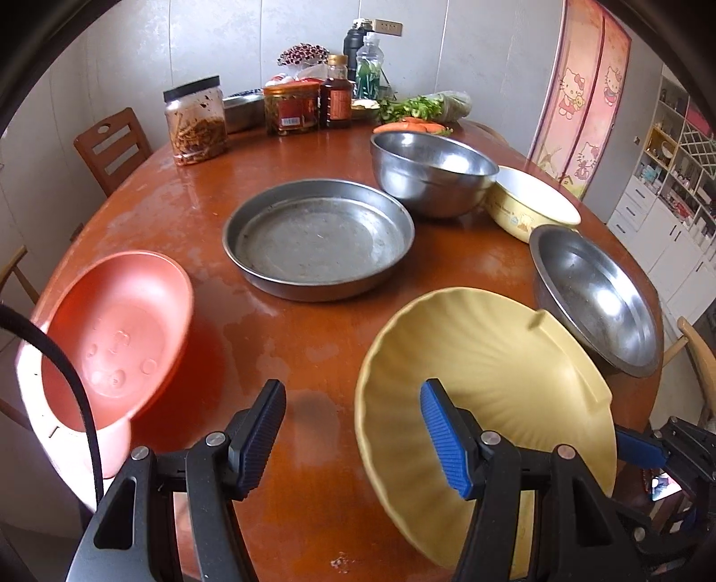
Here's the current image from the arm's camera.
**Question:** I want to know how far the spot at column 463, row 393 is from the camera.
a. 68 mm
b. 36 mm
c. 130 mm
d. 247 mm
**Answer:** c.

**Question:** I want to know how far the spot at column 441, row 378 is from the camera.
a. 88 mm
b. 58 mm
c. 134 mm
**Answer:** c.

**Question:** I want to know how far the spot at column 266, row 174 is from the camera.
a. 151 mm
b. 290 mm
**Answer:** b.

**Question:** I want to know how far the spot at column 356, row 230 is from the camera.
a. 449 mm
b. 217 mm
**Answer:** b.

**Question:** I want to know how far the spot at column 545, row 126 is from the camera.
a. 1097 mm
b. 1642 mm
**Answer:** a.

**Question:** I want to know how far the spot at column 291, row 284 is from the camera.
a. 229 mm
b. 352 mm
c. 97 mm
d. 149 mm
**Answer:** d.

